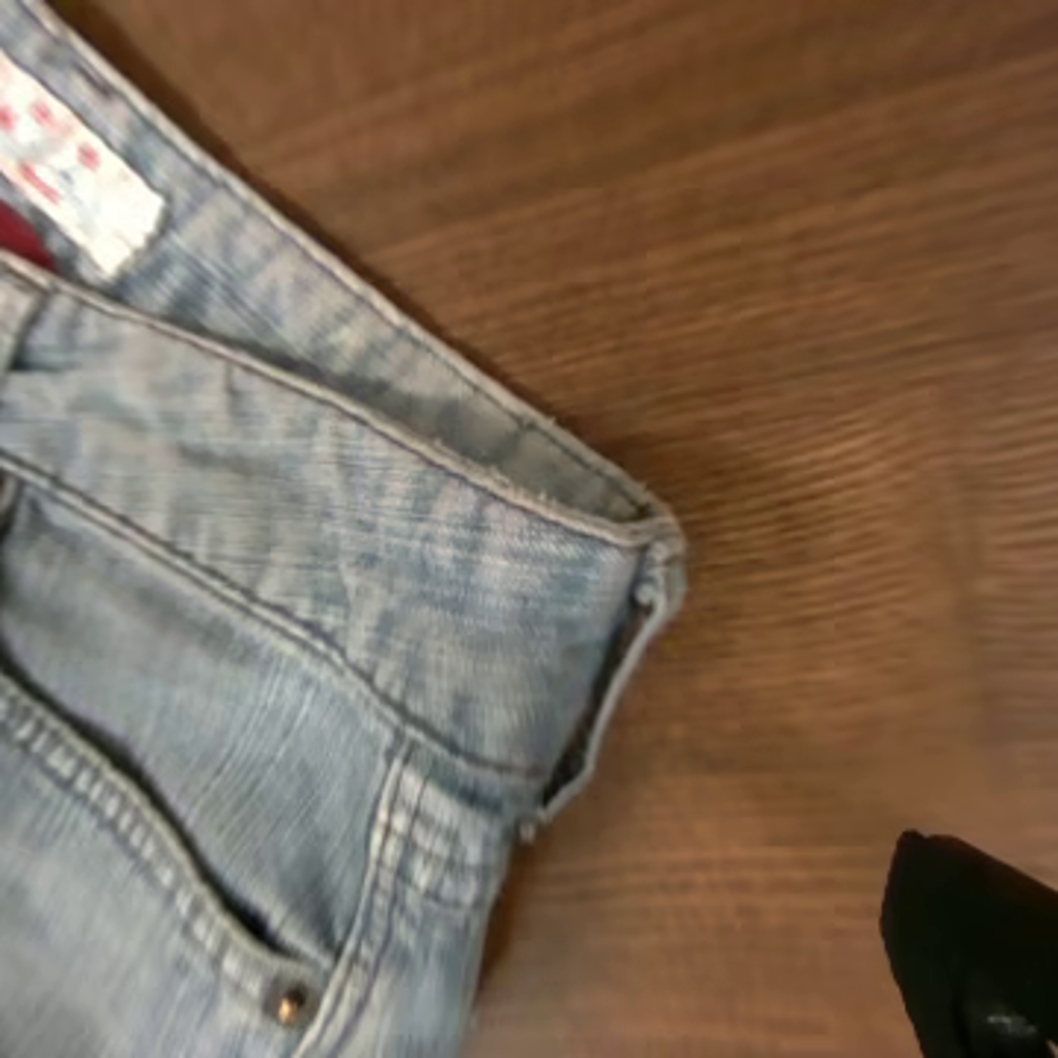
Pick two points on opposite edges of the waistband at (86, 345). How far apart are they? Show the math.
Actual span ≈ 7.0 cm
Edges: (0, 463), (218, 168)
Span in pixels = sqrt((218 - 0)^2 + (463 - 168)^2) = 367 px
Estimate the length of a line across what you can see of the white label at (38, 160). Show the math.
Actual span ≈ 1.7 cm
Edges: (15, 184), (77, 122)
Span in pixels = sqrt((77 - 15)^2 + (184 - 122)^2) = 88 px
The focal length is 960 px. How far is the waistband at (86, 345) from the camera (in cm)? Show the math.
Depth = focal length * actual span / span in pixels = 960 * 7.0 / 367 = 18.3 cm
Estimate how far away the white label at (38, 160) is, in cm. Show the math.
Depth = focal length * actual span / span in pixels = 960 * 1.7 / 88 = 18.5 cm
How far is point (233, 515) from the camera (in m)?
0.172
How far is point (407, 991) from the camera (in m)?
0.166
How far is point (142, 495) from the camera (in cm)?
17.6
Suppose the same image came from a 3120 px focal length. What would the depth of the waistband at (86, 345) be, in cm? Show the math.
Depth = focal length * actual span / span in pixels = 3120 * 7.0 / 367 = 59.5 cm
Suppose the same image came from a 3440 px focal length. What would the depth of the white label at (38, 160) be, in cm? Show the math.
Depth = focal length * actual span / span in pixels = 3440 * 1.7 / 88 = 66.5 cm
